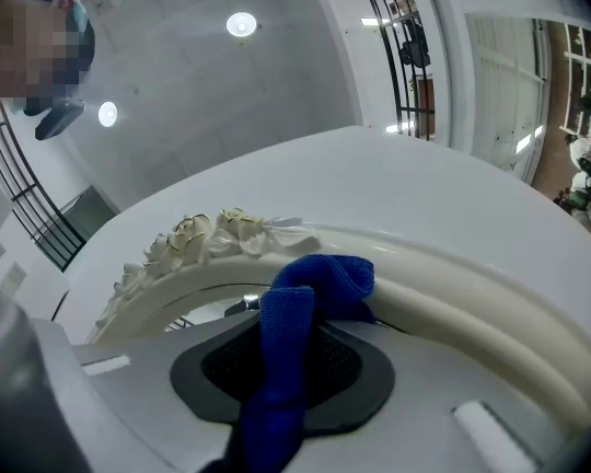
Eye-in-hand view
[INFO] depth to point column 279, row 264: 5.1 inches
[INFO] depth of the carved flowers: 6.7 inches
